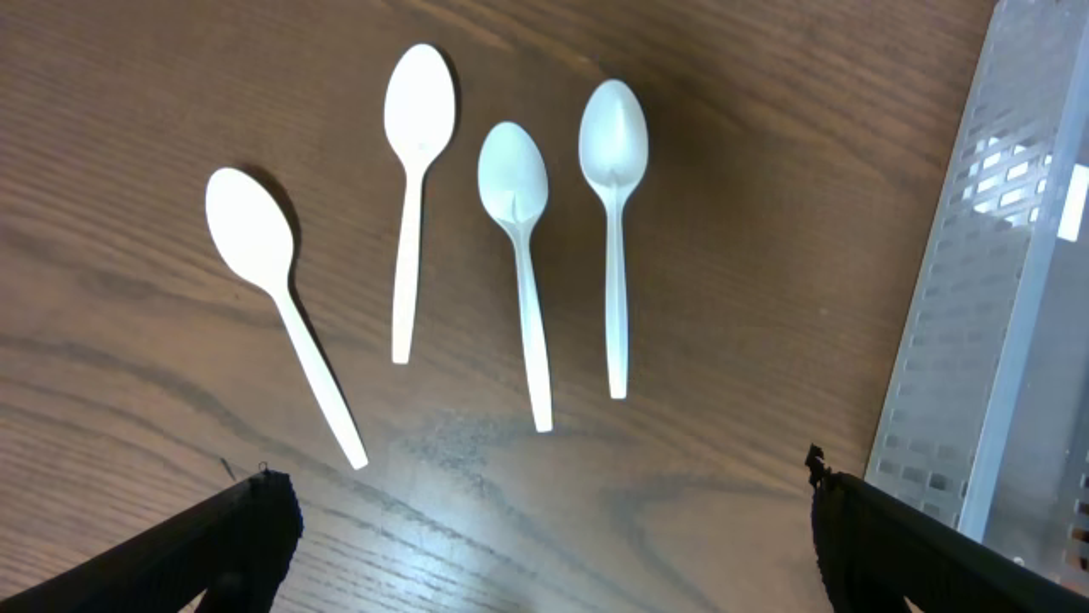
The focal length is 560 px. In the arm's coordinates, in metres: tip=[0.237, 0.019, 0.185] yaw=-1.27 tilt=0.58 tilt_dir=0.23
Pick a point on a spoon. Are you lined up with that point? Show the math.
Spoon: at (615, 125)
Where the gripper would land: (529, 416)
Offset right in the picture ≈ 0.043 m
Offset up in the picture ≈ 0.155 m
Picture right, in the arm's axes = (cos(yaw), sin(yaw)) = (cos(-1.27), sin(-1.27)) = (0.296, -0.955)
Picture up, in the arm's axes = (-sin(yaw), cos(yaw)) = (0.955, 0.296)
Move = offset right * picture right + offset up * picture up = 0.043 * (0.296, -0.955) + 0.155 * (0.955, 0.296) = (0.161, 0.005) m
Target = tip + move = (0.237, 0.019) + (0.161, 0.005) = (0.398, 0.024) m
Distance to move = sqrt(0.161^2 + 0.005^2) = 0.161 m
Lined up (within 0.02 m)? 0.161 >= 0.02, so no
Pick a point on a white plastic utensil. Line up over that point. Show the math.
White plastic utensil: at (421, 104)
Where the gripper would land: (529, 416)
Offset right in the picture ≈ -0.061 m
Offset up in the picture ≈ 0.165 m
Picture right, in the arm's axes = (cos(yaw), sin(yaw)) = (cos(-1.27), sin(-1.27)) = (0.296, -0.955)
Picture up, in the arm's axes = (-sin(yaw), cos(yaw)) = (0.955, 0.296)
Move = offset right * picture right + offset up * picture up = -0.061 * (0.296, -0.955) + 0.165 * (0.955, 0.296) = (0.140, 0.107) m
Target = tip + move = (0.237, 0.019) + (0.140, 0.107) = (0.377, 0.126) m
Distance to move = sqrt(0.140^2 + 0.107^2) = 0.176 m
Lined up already (within 0.02 m)? 0.176 >= 0.02, so no
